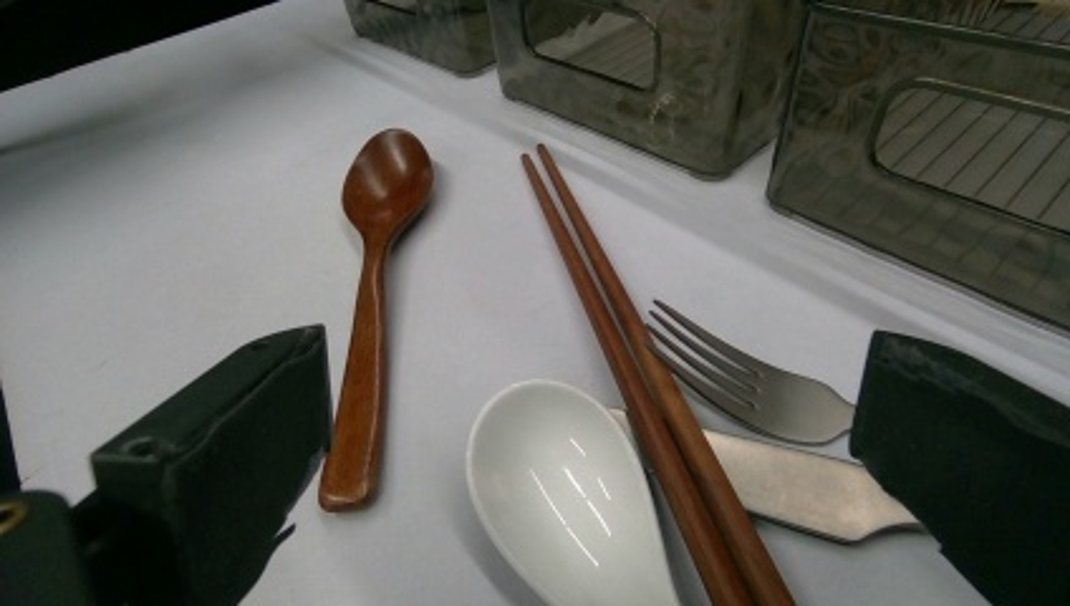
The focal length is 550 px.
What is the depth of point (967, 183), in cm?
21.3
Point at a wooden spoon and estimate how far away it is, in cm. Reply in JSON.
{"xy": [392, 172], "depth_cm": 24.0}
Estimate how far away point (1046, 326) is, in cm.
16.5
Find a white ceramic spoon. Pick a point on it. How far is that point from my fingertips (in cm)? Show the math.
Where the fingertips would meet: at (577, 335), depth ≈ 11.2 cm
White ceramic spoon: at (558, 488), depth ≈ 13.5 cm
Forward = object depth − fingertip depth = 13.5 − 11.2 = 2.3 cm
Right of the fingertips ≈ -0.3 cm
Down from the fingertips ≈ 3.9 cm
Distance = √(forward² + right² + down²) = √(2.3² + (-0.3)² + 3.9²) = 4.5 cm
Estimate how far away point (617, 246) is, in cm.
21.5
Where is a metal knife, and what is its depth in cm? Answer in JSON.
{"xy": [808, 491], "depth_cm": 13.7}
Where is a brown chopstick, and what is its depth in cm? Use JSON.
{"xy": [755, 564], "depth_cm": 11.7}
